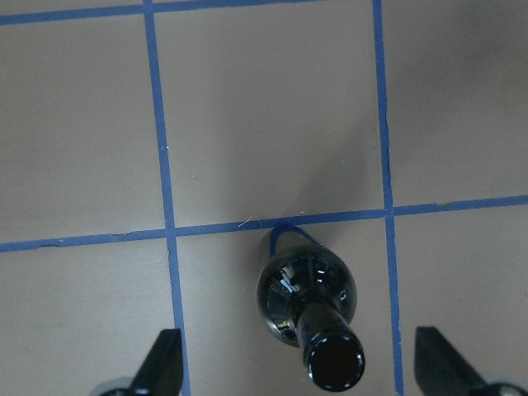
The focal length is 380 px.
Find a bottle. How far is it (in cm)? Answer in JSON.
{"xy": [307, 286], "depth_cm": 24.9}
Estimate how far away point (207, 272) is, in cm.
42.2
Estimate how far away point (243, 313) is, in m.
0.426
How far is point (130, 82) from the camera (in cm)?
40.8
